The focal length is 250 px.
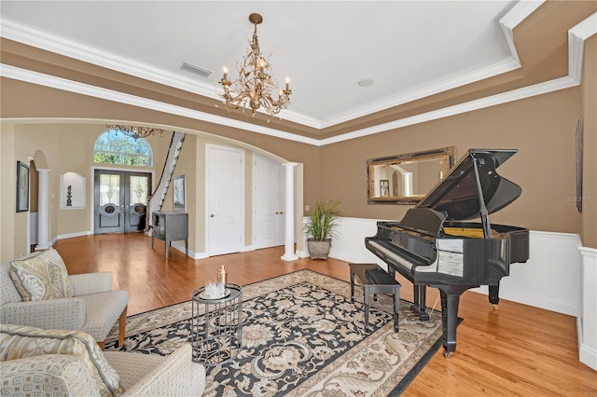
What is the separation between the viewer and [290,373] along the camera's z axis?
1.88 meters

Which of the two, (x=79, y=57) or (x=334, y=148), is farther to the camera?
(x=334, y=148)

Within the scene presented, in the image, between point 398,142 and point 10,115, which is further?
point 398,142

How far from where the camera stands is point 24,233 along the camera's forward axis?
494cm

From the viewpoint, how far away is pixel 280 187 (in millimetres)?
7055

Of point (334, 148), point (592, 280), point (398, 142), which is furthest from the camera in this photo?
point (334, 148)

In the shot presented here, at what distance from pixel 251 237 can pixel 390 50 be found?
4.92 meters

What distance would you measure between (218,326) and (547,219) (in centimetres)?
393

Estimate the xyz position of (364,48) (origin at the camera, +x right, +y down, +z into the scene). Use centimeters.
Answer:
(75, -170, 286)

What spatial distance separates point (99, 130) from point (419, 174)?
10.8 meters

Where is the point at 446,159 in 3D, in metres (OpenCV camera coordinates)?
(2.30, -0.60, 3.91)

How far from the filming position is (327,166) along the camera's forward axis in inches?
230

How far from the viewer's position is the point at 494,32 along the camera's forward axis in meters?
2.51

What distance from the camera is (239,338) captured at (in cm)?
220

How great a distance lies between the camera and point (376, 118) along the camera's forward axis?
454 centimetres

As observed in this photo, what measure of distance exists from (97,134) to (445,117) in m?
11.0

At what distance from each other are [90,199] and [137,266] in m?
6.09

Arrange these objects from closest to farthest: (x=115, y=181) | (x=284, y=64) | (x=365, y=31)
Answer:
1. (x=365, y=31)
2. (x=284, y=64)
3. (x=115, y=181)

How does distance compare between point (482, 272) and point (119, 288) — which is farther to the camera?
point (119, 288)

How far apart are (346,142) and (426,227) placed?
3279 millimetres

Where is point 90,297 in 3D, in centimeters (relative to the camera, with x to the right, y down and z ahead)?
(-171, 82, 206)

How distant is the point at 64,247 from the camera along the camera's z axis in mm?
6637

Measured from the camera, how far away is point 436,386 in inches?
69.7
